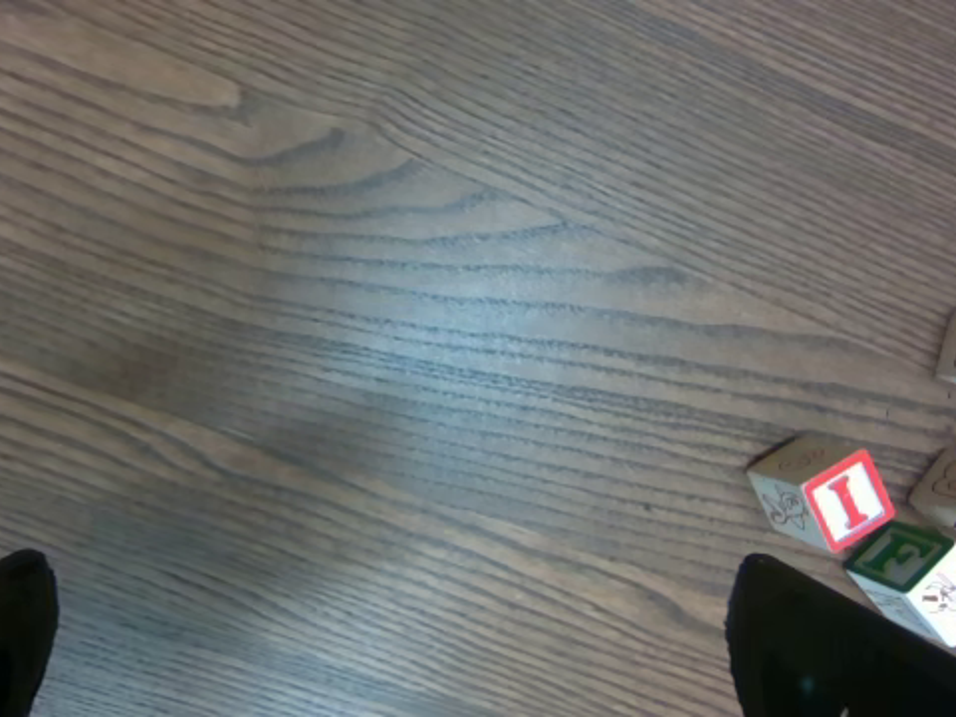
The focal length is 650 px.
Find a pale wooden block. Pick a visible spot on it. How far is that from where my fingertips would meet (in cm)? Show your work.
Where the fingertips would meet: pixel (376, 589), depth ≈ 9.5 cm
Pale wooden block: pixel (815, 478), depth ≈ 23.5 cm
Forward = object depth - fingertip depth = 23.5 - 9.5 = 14.0 cm
Right of the fingertips ≈ 16.0 cm
Down from the fingertips ≈ 1.0 cm
Straight-line distance = √(forward² + right² + down²) = √(14.0² + 16.0² + 1.0²) = 21.3 cm
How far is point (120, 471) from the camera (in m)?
0.23
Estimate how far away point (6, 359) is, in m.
0.23
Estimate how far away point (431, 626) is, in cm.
25.1
